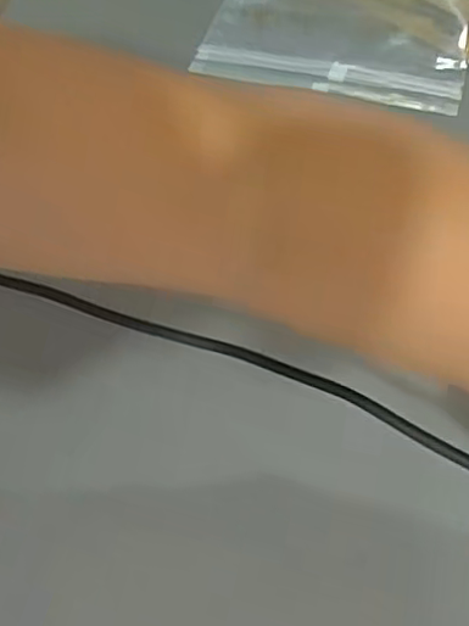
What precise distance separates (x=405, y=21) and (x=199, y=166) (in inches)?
15.89

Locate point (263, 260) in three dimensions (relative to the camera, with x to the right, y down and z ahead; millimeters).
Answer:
(9, -16, 222)

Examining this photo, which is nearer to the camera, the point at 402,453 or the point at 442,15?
the point at 402,453

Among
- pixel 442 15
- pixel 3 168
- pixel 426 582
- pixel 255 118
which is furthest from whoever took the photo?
pixel 442 15

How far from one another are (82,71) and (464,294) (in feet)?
0.416

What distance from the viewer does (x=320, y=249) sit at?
0.214 metres

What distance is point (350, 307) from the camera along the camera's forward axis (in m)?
0.226

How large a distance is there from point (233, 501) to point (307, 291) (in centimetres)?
17.0

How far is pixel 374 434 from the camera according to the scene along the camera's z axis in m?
0.364

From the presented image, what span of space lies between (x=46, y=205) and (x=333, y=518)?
223mm

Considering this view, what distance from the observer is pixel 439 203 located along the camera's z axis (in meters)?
0.196

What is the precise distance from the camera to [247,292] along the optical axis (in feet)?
0.765

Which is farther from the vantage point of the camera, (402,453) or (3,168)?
(402,453)

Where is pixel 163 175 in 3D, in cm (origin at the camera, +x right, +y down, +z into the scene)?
(-2.0, -4.0, 20.8)

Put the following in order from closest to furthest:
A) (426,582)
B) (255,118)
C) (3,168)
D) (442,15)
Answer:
(3,168) → (255,118) → (426,582) → (442,15)

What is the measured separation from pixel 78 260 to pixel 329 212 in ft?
0.249

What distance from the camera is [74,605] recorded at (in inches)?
13.65

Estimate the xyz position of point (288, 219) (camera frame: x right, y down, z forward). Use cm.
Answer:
(1.6, -2.7, 21.0)

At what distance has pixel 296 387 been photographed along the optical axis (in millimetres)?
375

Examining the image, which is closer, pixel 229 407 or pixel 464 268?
pixel 464 268

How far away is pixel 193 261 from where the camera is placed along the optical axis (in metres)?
0.225

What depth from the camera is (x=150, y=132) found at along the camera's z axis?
204mm

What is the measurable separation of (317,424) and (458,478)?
0.237 feet
